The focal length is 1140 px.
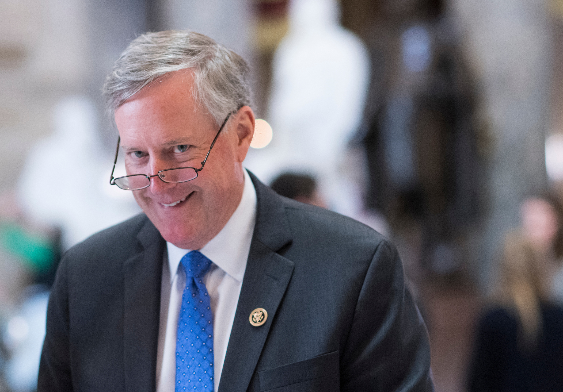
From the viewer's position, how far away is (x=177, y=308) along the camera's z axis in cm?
300

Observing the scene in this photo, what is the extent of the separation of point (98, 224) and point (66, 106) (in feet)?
4.95

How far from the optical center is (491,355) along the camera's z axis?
6.02 metres

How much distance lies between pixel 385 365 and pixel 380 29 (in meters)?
14.6

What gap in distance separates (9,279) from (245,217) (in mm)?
8056

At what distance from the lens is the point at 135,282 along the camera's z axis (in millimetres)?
3035

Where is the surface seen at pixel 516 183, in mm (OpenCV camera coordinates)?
(2887, -148, 14023)

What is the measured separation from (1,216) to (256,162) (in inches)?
96.9

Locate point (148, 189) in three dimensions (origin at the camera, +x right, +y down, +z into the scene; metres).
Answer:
(-0.32, -0.02, 2.75)

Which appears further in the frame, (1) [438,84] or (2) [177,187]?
(1) [438,84]

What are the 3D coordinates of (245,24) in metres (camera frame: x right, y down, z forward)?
(-0.35, -1.70, 11.30)

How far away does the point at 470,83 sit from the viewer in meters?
15.1

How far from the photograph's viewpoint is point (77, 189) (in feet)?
36.7

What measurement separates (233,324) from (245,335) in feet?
0.16

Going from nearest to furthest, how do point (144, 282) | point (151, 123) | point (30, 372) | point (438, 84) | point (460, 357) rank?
point (151, 123)
point (144, 282)
point (30, 372)
point (460, 357)
point (438, 84)

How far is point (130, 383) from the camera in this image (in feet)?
9.23

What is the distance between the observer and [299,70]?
10828mm

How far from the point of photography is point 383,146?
16.9m

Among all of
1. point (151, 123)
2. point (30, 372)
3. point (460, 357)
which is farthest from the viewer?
point (460, 357)

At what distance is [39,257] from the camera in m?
9.67

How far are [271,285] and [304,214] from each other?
30 centimetres

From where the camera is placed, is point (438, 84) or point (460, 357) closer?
point (460, 357)
